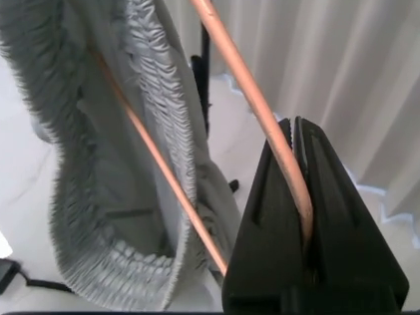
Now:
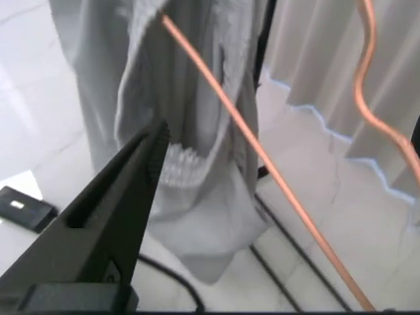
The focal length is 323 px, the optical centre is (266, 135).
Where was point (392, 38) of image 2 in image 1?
[337, 36]
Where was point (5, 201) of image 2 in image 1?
out of view
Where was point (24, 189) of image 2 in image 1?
out of view
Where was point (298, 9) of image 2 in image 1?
[244, 18]
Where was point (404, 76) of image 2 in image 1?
[354, 71]
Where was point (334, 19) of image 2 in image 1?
[280, 24]
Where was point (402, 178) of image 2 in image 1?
[370, 170]
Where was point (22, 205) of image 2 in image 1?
out of view
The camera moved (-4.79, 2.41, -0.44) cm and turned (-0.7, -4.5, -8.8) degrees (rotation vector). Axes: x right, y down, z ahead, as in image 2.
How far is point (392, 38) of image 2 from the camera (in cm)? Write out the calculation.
In image 1: (337, 36)
Lens distortion: small
With the camera's turn undone = (337, 36) rotated by (0.7, 4.5, 8.8) degrees = (379, 44)
Parallax in x = 379 − 392 = -13 px
Pixels from centre = 379 − 266 = 113 px
Depth = (focal length × move right − pixels from centre × move ahead) / parallax = (323 × (-4.79) − 113 × (-0.44)) / (-13) = (-1547.17 − (-49.72)) / (-13) = -1497.45 / (-13) = 115.2 cm
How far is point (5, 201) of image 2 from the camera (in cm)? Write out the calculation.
In image 1: out of view, so can't triangulate
Estimated depth ≈ 105.9 cm
